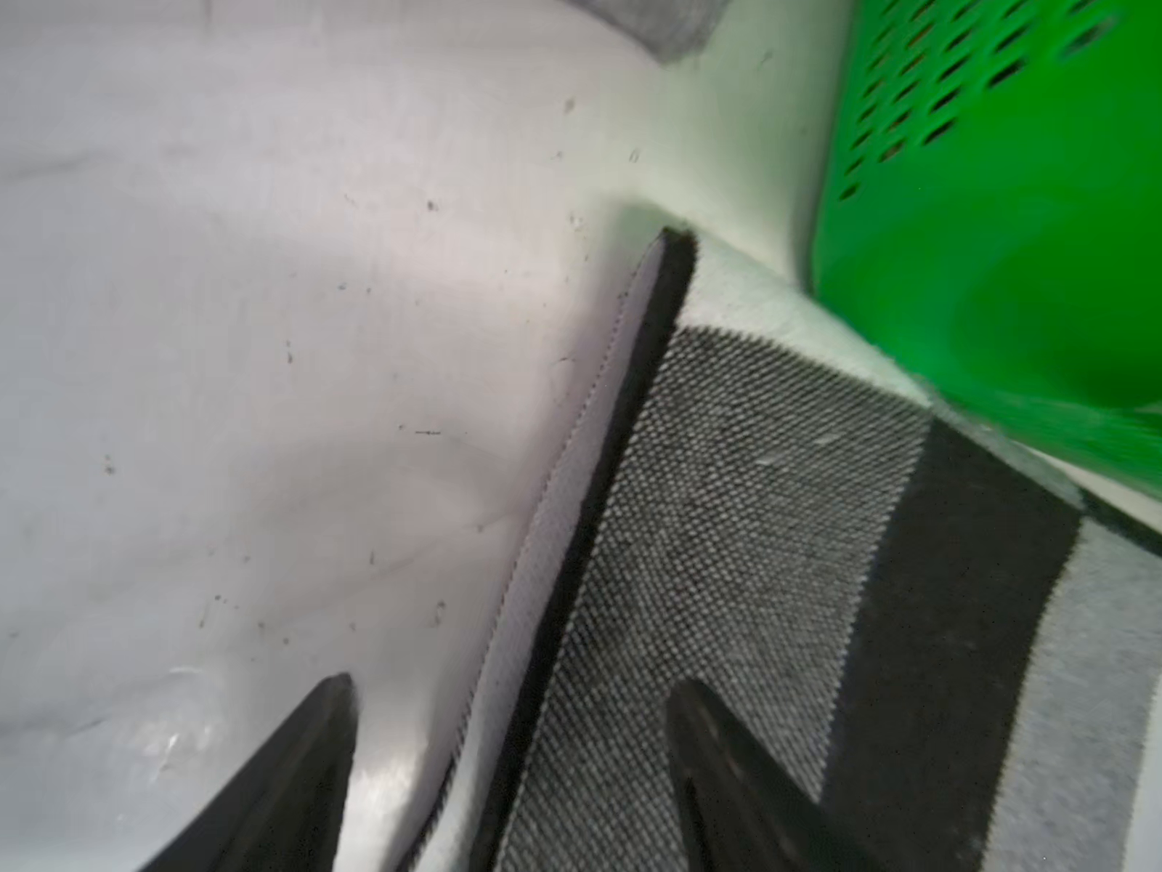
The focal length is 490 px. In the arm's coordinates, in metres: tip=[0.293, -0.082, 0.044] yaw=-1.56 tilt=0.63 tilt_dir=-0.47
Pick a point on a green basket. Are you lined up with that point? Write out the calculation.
Green basket: pixel (1017, 256)
Where the gripper would land if lowered straight down: (505, 679)
Offset right in the image ≈ 0.094 m
Offset up in the image ≈ 0.083 m
Image right, in the arm's axes = (cos(yaw), sin(yaw)) = (cos(-1.56), sin(-1.56)) = (0.011, -1.000)
Image up, in the arm's axes = (-sin(yaw), cos(yaw)) = (1.000, 0.011)
Move = offset right × image right + offset up × image up = 0.094 × (0.011, -1.000) + 0.083 × (1.000, 0.011) = (0.084, -0.093) m
Target = tip + move = (0.293, -0.082) + (0.084, -0.093) = (0.377, -0.175) m
Length of the move = √(0.084² + (-0.093)²) = 0.125 m
Lined up (within 0.02 m)? 0.125 ≥ 0.02, so no
